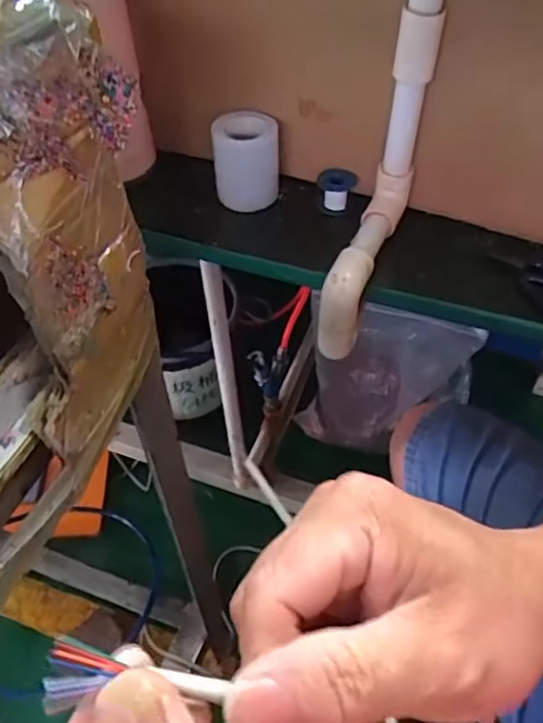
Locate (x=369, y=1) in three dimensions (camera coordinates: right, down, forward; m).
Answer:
(0.062, -0.229, 0.389)

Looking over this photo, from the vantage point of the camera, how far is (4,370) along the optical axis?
0.330 metres

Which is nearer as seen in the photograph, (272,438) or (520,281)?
(520,281)

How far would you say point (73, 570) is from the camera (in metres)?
0.895

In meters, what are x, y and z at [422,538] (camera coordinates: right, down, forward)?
(0.047, 0.054, 0.197)

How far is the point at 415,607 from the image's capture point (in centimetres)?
18.9

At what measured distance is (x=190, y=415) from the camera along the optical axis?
1.125 meters

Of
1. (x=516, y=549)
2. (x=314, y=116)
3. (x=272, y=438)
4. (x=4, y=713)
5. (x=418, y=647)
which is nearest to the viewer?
(x=418, y=647)

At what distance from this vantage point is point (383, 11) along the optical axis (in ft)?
1.276

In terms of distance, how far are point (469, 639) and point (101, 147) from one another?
0.875 ft

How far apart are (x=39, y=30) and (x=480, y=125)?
0.921 feet

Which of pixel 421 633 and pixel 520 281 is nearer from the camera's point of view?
pixel 421 633

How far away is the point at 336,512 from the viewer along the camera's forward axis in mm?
201

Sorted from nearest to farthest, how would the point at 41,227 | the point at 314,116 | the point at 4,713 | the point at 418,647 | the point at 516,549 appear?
the point at 418,647, the point at 516,549, the point at 41,227, the point at 314,116, the point at 4,713

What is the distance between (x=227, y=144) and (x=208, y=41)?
0.084m

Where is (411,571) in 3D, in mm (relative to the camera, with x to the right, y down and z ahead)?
(42, 64, 194)

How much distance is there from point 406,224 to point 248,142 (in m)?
0.140

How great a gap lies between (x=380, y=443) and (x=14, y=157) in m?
0.869

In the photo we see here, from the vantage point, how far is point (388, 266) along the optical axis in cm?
46.3

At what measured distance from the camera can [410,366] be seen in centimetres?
97.8

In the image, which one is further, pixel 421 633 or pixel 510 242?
pixel 510 242

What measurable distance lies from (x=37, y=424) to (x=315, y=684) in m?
0.219

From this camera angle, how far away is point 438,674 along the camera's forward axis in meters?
0.178
